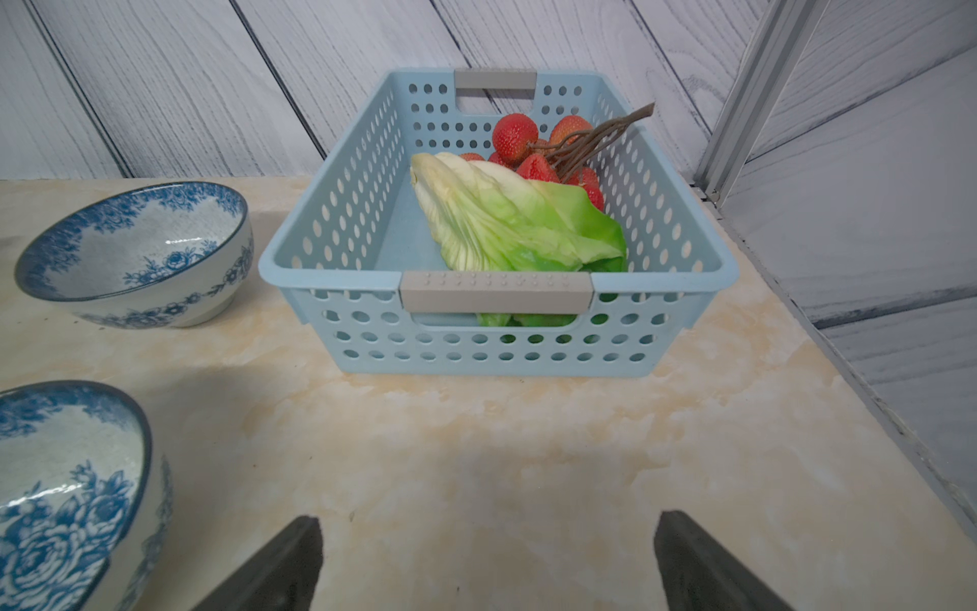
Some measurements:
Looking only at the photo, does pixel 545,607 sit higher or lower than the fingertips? lower
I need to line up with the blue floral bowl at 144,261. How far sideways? left by 0.253 metres
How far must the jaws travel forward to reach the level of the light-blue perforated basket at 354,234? roughly 0.162 metres
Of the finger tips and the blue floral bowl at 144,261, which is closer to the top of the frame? the blue floral bowl at 144,261
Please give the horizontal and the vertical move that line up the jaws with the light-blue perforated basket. left by 0.088 metres; up by 0.034 metres
